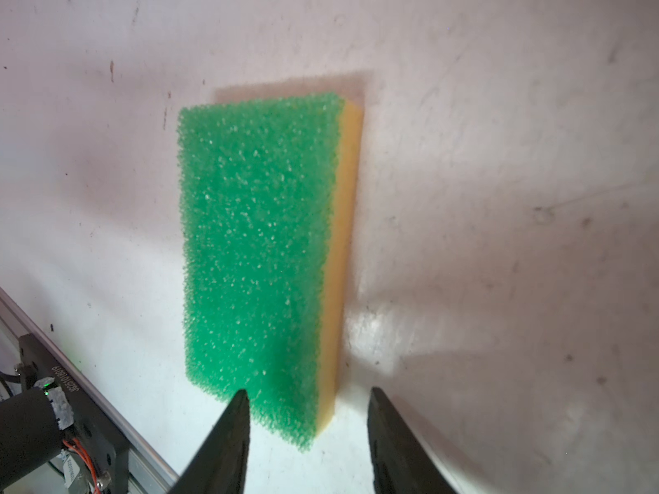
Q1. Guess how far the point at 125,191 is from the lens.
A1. Its depth is about 15.9 cm.

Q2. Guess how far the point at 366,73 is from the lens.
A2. Its depth is about 9.2 cm.

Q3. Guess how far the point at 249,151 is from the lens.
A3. Its depth is about 9.4 cm.

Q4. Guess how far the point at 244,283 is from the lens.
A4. Its depth is about 10.3 cm.

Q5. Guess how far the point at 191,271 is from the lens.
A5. Its depth is about 11.5 cm.

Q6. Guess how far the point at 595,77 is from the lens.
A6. Its depth is about 7.2 cm.

